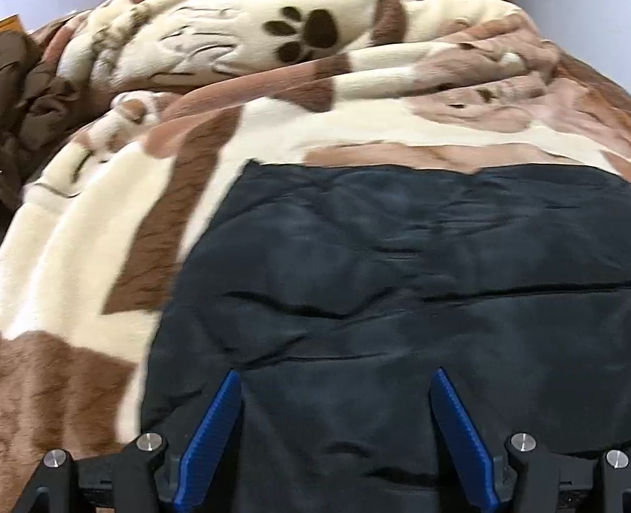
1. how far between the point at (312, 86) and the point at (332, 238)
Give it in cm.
37
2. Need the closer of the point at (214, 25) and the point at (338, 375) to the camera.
point at (338, 375)
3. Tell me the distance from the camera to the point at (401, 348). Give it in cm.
13
